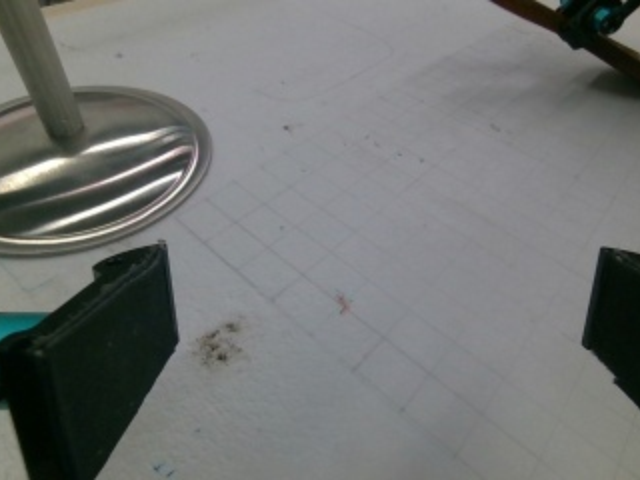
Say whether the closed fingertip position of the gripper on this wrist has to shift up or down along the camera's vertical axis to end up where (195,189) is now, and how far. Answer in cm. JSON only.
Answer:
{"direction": "up", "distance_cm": 3.5}

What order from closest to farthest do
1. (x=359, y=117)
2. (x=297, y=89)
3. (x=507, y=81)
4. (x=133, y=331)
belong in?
1. (x=133, y=331)
2. (x=359, y=117)
3. (x=297, y=89)
4. (x=507, y=81)

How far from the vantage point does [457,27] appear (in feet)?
1.390

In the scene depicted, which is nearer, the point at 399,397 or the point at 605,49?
the point at 399,397

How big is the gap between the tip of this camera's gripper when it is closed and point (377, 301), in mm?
89

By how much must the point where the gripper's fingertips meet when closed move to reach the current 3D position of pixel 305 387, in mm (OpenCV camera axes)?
(-20, 50, 57)

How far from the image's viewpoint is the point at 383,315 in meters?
0.194

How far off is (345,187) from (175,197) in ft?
0.306

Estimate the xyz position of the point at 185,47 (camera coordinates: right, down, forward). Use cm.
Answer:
(-10.8, -15.6, 35.3)

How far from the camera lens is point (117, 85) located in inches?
12.09

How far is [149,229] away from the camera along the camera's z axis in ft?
0.723

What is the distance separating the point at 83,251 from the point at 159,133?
89 mm

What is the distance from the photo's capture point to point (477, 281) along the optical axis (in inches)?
8.32

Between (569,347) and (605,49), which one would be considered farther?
(605,49)

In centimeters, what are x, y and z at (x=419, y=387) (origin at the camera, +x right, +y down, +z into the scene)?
(4.0, 5.9, 17.3)

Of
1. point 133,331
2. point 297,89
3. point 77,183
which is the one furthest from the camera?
point 297,89

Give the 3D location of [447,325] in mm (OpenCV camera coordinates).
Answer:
(57, 38, 193)

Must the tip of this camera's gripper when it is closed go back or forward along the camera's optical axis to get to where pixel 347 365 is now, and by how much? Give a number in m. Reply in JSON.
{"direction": "forward", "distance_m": 0.064}

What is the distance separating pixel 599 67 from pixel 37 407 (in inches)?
18.89

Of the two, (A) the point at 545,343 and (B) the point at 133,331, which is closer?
(B) the point at 133,331

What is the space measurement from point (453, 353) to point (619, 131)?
0.252 m

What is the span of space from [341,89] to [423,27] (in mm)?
156

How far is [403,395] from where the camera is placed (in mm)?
170

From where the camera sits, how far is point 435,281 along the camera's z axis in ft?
0.688

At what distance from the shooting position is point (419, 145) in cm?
28.5

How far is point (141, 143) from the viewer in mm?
254

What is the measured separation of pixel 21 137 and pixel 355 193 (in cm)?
18.6
